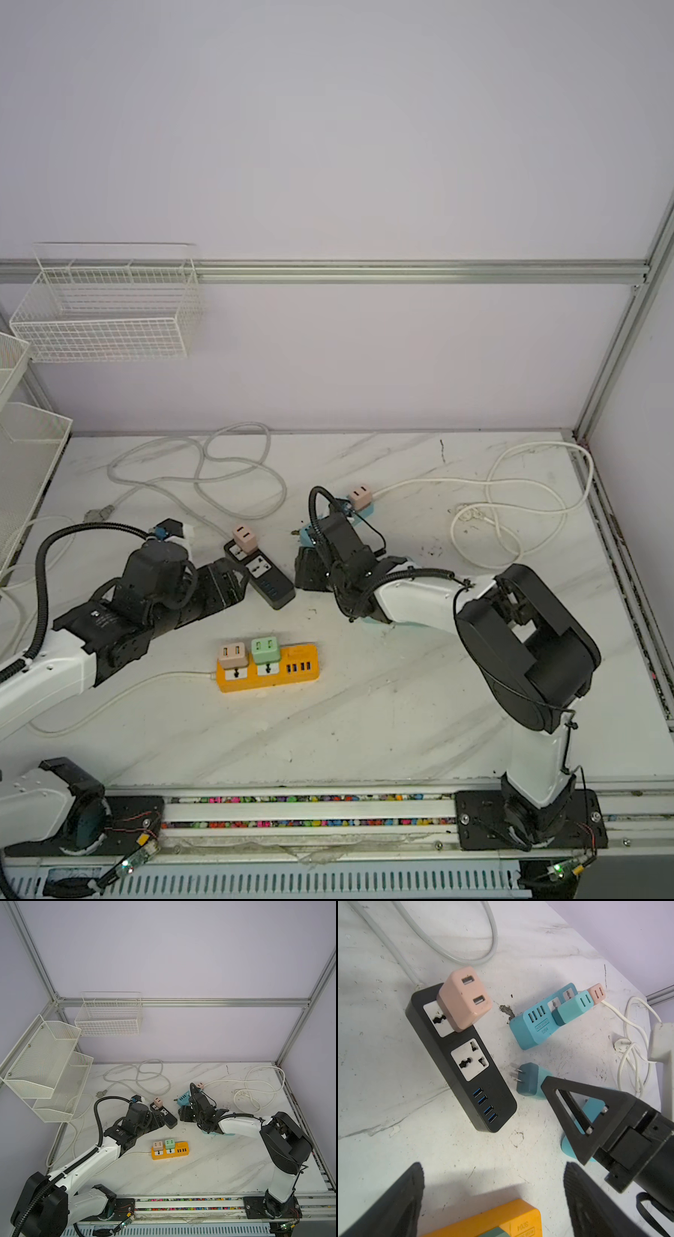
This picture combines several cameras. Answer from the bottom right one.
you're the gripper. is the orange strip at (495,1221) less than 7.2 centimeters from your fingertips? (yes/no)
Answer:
No
